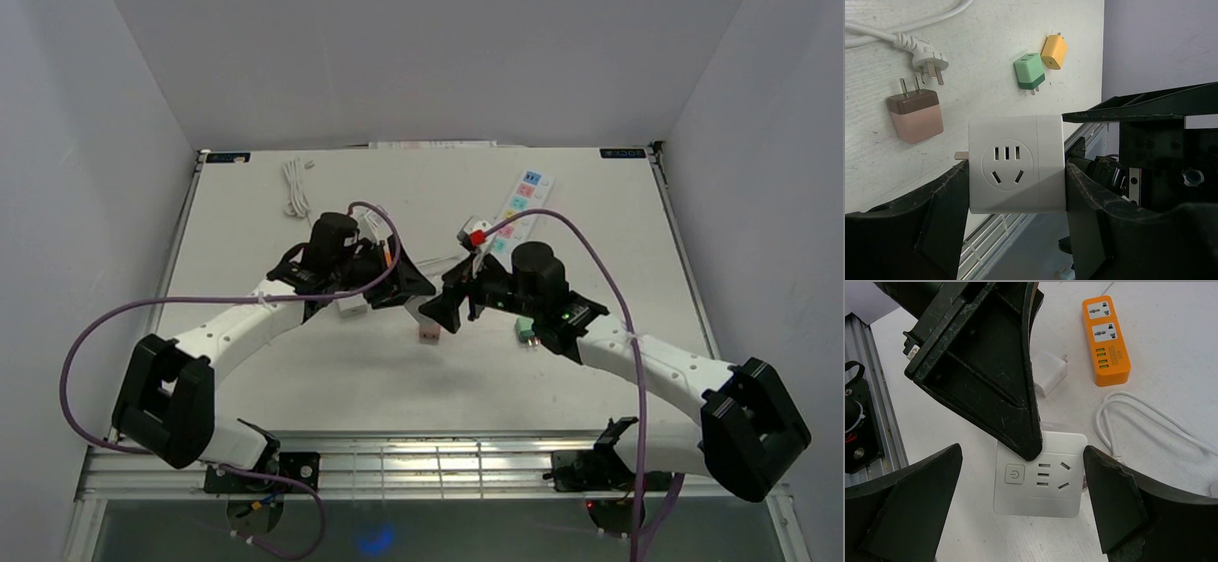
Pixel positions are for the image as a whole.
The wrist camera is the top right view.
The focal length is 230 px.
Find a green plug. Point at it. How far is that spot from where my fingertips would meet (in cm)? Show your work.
Where the fingertips would meet: at (1018, 167), depth ~ 14.9 cm
Green plug: at (1030, 71), depth ~ 34.1 cm
Ahead = object depth - fingertip depth = 34.1 - 14.9 = 19.2 cm
Right of the fingertips ~ 1.0 cm
Down from the fingertips ~ -12.2 cm
Distance = sqrt(ahead**2 + right**2 + down**2) = sqrt(19.2**2 + 1.0**2 + (-12.2)**2) = 22.8 cm
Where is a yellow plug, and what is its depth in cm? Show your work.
Position in the image: (1053, 51)
Edges: (1049, 67), (1060, 33)
Size in pixels = sqrt((1060 - 1049)**2 + (67 - 33)**2) = 36 px
Actual size ~ 5.9 cm
Depth = focal length * actual size / size in pixels = 230 * 5.9 / 36 = 37.7 cm
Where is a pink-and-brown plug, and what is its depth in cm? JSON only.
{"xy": [914, 116], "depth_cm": 21.3}
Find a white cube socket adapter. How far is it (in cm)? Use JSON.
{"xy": [1017, 170], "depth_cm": 13.6}
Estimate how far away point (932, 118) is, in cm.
22.9
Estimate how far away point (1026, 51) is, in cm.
36.4
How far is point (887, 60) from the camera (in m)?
0.208
